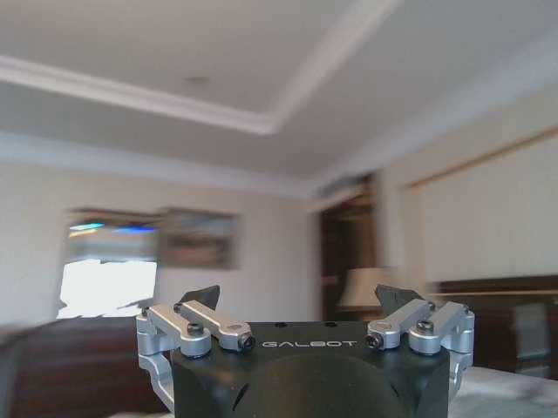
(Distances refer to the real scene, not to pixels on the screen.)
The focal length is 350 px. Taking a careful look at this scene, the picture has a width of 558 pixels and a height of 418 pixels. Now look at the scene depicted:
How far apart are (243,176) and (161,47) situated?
1887 millimetres

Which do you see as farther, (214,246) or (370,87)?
(214,246)

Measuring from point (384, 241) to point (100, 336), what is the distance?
2.400 m

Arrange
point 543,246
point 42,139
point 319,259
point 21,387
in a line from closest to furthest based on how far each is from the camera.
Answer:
1. point 543,246
2. point 21,387
3. point 42,139
4. point 319,259

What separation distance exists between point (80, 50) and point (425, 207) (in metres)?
2.600

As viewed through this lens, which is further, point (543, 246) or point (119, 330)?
point (119, 330)

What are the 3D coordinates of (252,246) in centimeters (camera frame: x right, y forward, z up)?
(-28.3, 372.8, -35.8)

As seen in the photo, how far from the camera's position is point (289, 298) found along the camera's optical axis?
380.6 centimetres

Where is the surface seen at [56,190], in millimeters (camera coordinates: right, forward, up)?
(-2006, 3092, 213)

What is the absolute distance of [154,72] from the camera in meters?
2.331

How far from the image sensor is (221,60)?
7.234 feet

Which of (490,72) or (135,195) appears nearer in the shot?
(490,72)

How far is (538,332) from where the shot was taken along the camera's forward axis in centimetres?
175.6

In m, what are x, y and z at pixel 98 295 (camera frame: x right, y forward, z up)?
(-1.579, 3.000, -0.718)

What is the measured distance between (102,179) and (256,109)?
1661mm

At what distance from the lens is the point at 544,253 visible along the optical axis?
186.2cm

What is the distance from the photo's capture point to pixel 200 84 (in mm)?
2455

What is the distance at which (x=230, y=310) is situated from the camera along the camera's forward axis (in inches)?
135.30

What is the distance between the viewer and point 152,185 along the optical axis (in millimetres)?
3444

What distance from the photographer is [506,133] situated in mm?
2096

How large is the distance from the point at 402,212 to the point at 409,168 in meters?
0.357

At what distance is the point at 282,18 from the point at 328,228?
7.922 ft

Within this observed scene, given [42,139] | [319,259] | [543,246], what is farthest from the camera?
[319,259]
